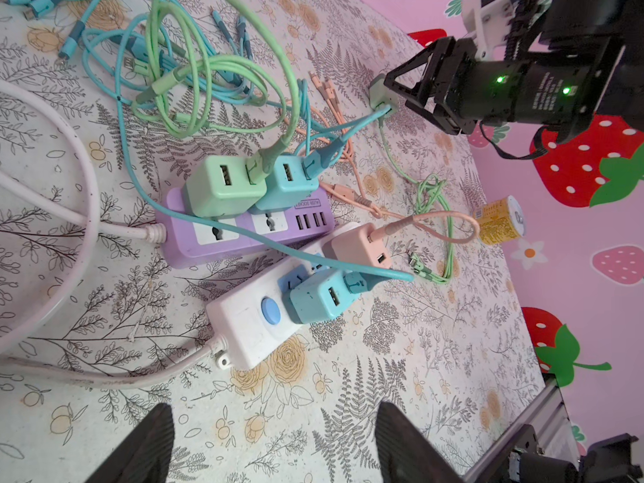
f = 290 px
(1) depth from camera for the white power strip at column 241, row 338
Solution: about 0.198 metres
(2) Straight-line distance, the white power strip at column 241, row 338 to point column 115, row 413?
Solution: about 0.086 metres
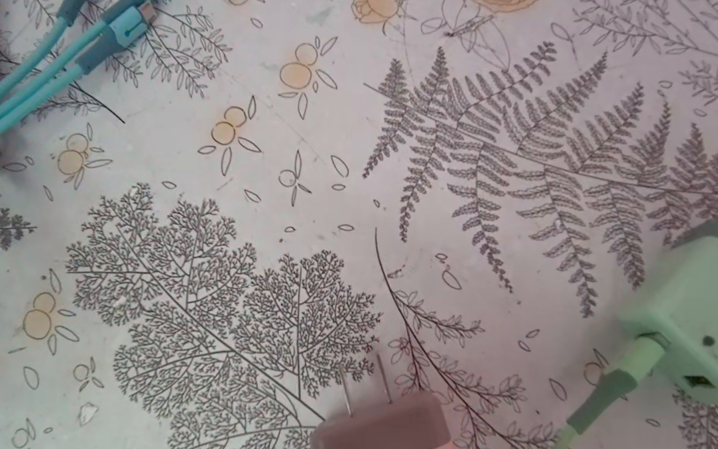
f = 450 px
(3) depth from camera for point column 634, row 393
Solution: about 0.153 metres
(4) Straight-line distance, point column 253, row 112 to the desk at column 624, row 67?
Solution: about 0.152 metres
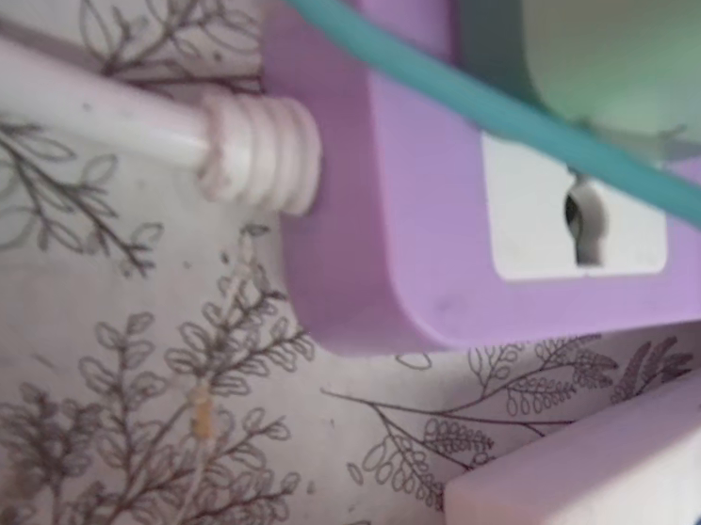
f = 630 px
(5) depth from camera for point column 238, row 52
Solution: about 0.101 metres
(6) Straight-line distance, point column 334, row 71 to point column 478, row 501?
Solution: about 0.060 metres
